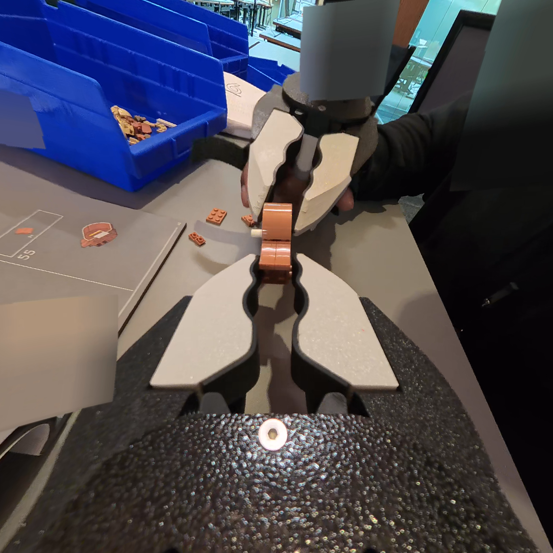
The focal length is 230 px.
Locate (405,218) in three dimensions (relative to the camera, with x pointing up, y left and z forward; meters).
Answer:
(0.092, -0.206, 0.371)

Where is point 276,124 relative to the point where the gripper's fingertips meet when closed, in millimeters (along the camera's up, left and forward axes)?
(99, -1, 24)

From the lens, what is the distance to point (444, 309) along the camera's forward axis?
0.26 m

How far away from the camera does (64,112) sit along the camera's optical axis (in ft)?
0.67

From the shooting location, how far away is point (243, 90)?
0.43m

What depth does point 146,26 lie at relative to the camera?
445 mm

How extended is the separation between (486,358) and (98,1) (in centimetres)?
83.1

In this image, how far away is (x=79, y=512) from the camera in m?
0.04

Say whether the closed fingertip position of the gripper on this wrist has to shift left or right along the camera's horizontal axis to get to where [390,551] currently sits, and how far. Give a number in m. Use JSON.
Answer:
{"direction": "right", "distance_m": 0.018}

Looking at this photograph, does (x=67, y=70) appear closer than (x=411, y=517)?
No

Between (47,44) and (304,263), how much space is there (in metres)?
0.54

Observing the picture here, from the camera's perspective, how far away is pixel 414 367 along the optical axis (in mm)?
67

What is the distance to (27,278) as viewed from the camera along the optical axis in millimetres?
170

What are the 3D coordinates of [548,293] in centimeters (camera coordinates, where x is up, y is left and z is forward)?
(-1.3, -21.4, 18.3)

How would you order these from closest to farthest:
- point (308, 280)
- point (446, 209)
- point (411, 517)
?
point (411, 517) → point (308, 280) → point (446, 209)

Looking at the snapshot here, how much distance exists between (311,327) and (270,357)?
10.9 centimetres

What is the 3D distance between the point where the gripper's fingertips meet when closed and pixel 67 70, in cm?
21.3

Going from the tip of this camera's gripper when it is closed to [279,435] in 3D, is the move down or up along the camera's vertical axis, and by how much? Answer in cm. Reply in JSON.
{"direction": "down", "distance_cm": 4.5}

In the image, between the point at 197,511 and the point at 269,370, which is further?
the point at 269,370

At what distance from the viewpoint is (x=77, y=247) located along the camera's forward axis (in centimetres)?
19.7

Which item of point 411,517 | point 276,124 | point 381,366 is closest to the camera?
point 411,517

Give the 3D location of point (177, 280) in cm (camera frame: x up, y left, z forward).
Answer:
(-0.4, 8.6, 20.1)

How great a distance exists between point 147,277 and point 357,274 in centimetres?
20.9

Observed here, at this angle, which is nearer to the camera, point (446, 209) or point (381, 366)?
point (381, 366)

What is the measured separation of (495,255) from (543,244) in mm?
35

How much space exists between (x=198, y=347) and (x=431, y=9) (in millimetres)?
5014

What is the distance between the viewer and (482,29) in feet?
1.89
